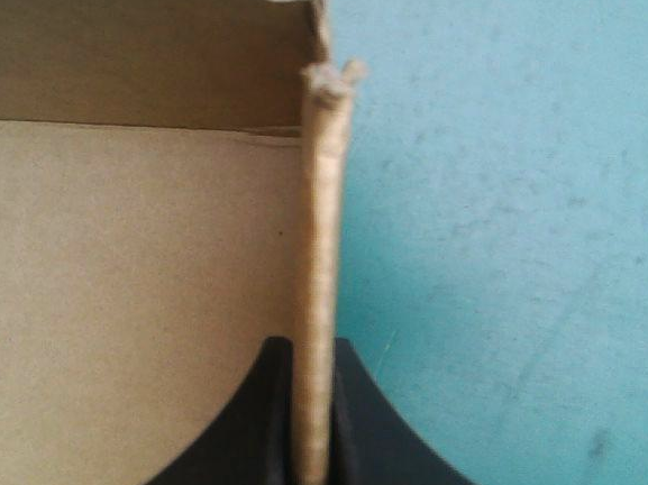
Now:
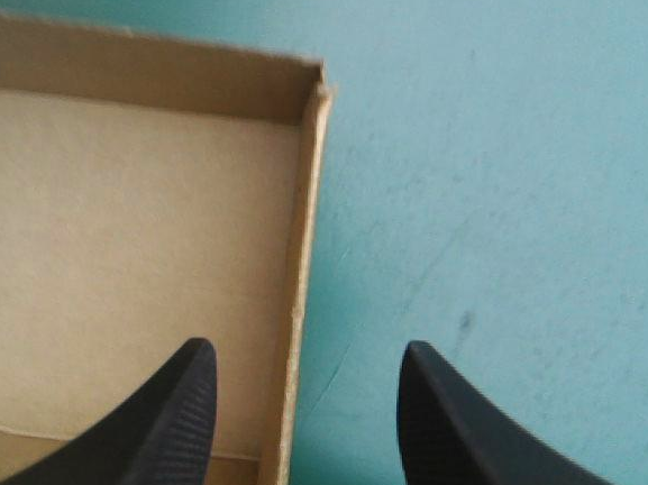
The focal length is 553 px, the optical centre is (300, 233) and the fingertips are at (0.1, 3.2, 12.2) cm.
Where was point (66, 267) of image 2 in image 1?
out of view
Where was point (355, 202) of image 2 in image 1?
[399, 255]
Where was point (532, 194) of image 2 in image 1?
out of view
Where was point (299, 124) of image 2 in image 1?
[295, 133]
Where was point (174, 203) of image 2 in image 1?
[102, 279]
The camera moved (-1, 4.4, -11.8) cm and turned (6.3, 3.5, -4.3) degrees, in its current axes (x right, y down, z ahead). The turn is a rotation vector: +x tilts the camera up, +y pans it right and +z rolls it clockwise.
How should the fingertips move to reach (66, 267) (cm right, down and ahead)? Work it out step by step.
In image 1: out of view, so can't triangulate
Depth by eye ~ 28.4 cm
Right of the camera = (x - centre x) * depth / focal length = (66 - 300) * 28.4 / 553 = -12.0 cm
Down from the camera = (y - centre y) * depth / focal length = (267 - 233) * 28.4 / 553 = 1.7 cm
Offset = (right, down, depth) - fingertips = (-12.0, 1.7, 28.4) - (0.1, 3.2, 12.2) = (-12.1, -1.5, 16.2) cm
Between the fingers? no
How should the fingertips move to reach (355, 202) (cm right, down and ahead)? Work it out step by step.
In image 1: (399, 255)
Lens distortion: small
With the camera's turn undone = (399, 255) rotated by (-6.3, -3.5, 4.3) degrees = (361, 322)
Parallax in y = 322 - 202 = 120 px
Pixels from centre = 322 - 233 = 89 px
Depth = (focal length * move down - pixels from centre * move ahead) / parallax = (553 * 4.4 - 89 * (-11.8)) / 120 = (2433.2 - (-1050.2)) / 120 = 3483.4 / 120 = 29.0 cm
Right of the camera = (x - centre x) * depth / focal length = (355 - 300) * 29.0 / 553 = 2.9 cm
Down from the camera = (y - centre y) * depth / focal length = (202 - 233) * 29.0 / 553 = -1.6 cm
Offset = (right, down, depth) - fingertips = (2.9, -1.6, 29.0) - (0.1, 3.2, 12.2) = (2.8, -4.8, 16.8) cm
Between the fingers? no
